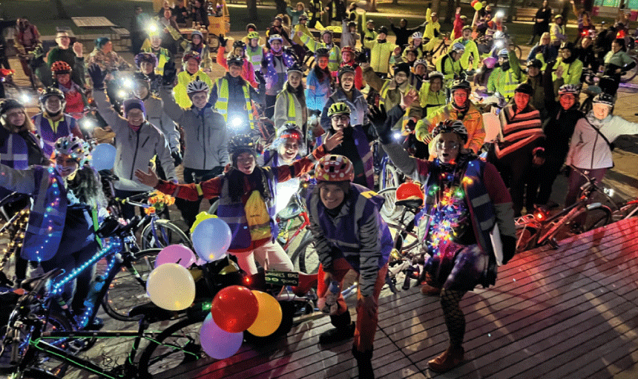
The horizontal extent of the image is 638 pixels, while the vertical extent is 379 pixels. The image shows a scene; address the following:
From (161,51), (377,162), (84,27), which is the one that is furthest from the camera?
(84,27)

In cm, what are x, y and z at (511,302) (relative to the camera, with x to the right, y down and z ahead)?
(193, 114, 477)

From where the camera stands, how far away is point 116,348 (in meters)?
4.50

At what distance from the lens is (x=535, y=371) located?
390cm

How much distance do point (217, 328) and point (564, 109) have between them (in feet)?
18.7

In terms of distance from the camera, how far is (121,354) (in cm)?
444

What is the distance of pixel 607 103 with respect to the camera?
6391mm

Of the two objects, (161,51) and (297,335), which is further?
(161,51)

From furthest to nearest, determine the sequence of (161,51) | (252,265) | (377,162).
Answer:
1. (161,51)
2. (377,162)
3. (252,265)

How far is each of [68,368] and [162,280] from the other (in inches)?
58.2

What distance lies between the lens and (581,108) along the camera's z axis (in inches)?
449

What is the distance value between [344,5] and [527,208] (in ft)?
55.9

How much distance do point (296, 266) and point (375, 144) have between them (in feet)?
10.9

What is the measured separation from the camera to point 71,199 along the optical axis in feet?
14.1

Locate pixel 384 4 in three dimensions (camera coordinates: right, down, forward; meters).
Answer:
(5.46, -15.43, 39.66)

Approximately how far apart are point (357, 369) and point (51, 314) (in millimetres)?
2586

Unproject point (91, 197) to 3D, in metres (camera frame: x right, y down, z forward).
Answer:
(-2.11, 0.08, 4.42)

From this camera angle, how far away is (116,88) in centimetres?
909

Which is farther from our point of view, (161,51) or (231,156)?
(161,51)

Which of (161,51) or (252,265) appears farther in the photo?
(161,51)

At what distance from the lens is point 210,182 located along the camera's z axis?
4.31 metres

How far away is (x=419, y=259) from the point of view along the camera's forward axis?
504cm

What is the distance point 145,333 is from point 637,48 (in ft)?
73.0
